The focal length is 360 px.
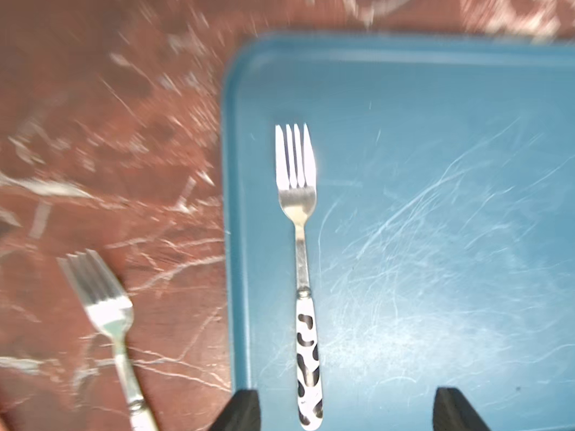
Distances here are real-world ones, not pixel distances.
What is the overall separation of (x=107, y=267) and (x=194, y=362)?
78mm

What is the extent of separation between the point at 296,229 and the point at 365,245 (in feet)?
0.15

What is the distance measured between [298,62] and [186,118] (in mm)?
75

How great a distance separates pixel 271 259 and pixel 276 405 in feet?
0.30

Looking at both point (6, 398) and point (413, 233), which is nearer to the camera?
point (413, 233)

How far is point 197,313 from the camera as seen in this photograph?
24.9cm

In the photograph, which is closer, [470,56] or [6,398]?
[470,56]

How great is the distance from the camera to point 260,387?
250mm

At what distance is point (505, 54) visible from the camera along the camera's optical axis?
21.6 cm

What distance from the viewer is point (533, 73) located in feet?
0.72

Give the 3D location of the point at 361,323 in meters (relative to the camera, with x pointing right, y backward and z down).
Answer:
(0.051, -0.240, 0.066)

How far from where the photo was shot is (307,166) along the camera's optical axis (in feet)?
0.73

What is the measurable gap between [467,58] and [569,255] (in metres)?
0.15

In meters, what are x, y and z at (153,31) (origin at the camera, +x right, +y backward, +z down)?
(-0.076, -0.225, -0.102)

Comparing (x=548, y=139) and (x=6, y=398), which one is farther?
(x=6, y=398)

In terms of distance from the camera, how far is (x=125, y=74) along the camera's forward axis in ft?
0.75

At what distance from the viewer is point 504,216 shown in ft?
0.75

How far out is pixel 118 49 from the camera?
227 millimetres

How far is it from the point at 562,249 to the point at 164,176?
0.27m

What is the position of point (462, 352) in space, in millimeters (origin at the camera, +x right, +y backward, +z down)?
(123, -243, 90)

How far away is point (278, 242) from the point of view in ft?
0.77
